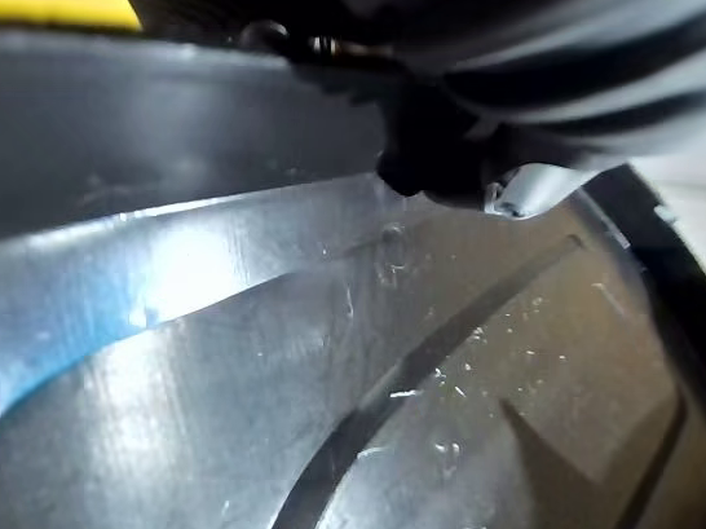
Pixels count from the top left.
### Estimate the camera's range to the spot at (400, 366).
Depth: 10.0 centimeters.

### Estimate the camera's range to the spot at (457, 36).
Depth: 6.9 centimeters.

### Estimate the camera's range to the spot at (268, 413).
Depth: 7.6 centimeters.

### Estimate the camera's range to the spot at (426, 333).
Depth: 11.1 centimeters.

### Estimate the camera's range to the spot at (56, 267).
Depth: 7.3 centimeters.

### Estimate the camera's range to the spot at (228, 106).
Depth: 10.0 centimeters.

